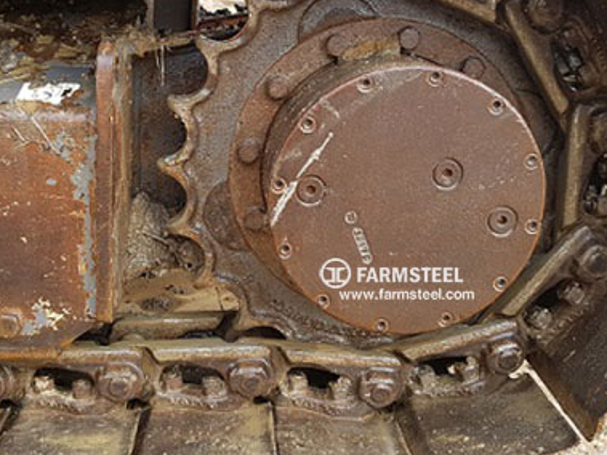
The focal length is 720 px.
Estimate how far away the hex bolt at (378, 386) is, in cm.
105.8
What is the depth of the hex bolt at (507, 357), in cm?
105.2
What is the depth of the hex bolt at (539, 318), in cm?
106.8
